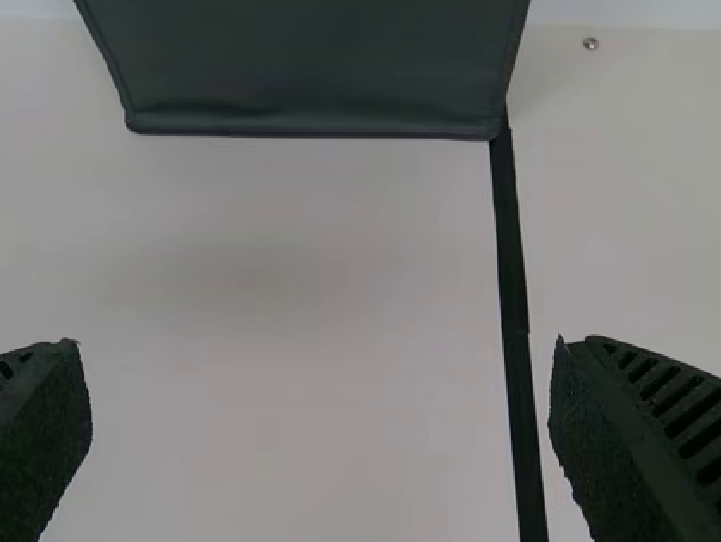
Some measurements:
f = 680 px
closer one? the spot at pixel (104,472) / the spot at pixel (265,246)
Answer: spot at pixel (104,472)
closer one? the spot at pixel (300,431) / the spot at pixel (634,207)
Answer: spot at pixel (300,431)
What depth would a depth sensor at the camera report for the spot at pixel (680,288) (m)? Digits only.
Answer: 0.484
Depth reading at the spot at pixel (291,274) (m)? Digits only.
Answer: 0.488
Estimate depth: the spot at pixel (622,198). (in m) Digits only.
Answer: 0.519
